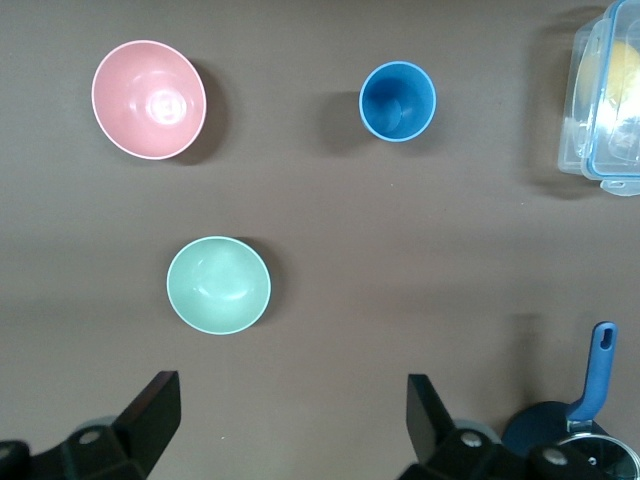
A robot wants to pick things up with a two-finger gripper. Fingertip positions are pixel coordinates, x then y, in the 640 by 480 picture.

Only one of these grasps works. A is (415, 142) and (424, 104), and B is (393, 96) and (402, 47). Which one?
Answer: B

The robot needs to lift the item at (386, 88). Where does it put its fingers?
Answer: [[413, 62], [414, 143]]

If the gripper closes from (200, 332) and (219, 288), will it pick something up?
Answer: Yes

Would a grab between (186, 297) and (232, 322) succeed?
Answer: No

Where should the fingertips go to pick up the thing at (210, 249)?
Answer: [[234, 290], [268, 313]]

